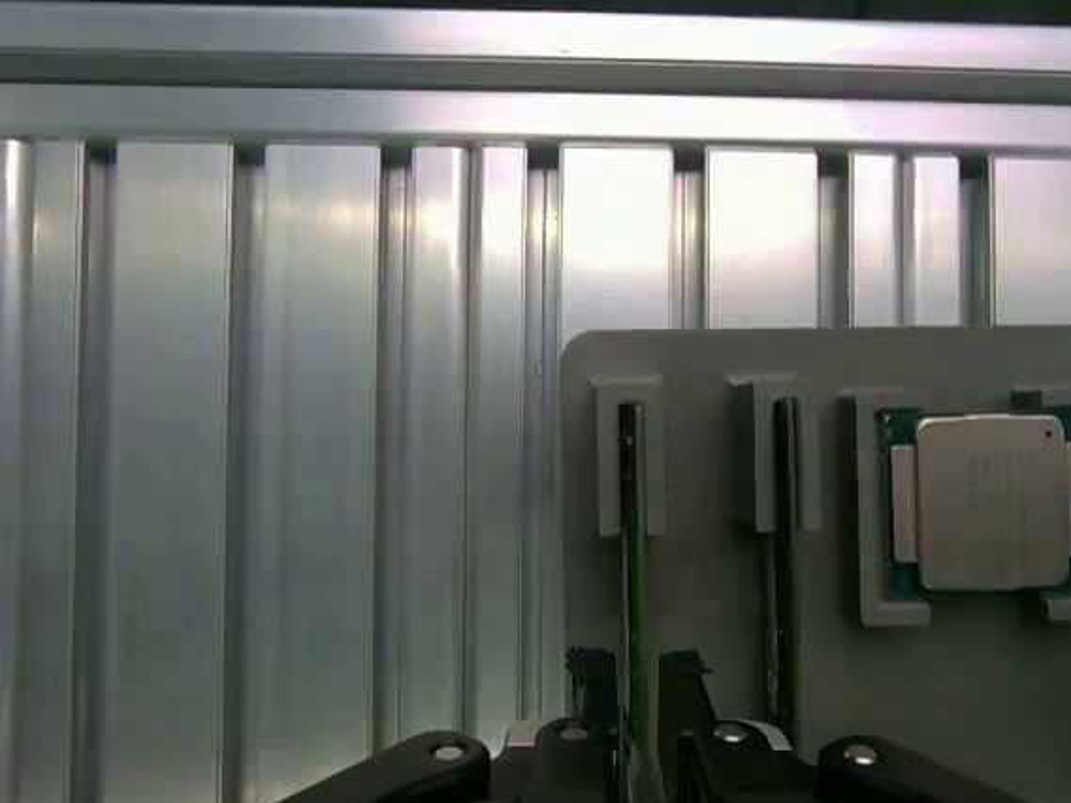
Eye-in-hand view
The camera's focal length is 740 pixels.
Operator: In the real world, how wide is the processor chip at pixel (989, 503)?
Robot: 4 centimeters.
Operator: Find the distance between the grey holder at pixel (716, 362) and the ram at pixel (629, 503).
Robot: 5 centimeters.
